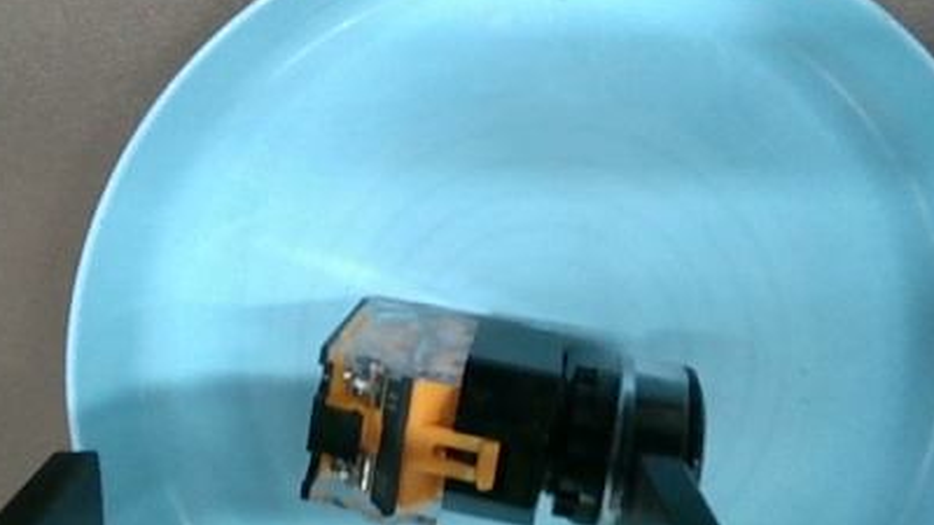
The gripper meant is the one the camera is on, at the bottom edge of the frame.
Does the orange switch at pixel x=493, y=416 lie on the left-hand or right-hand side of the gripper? right
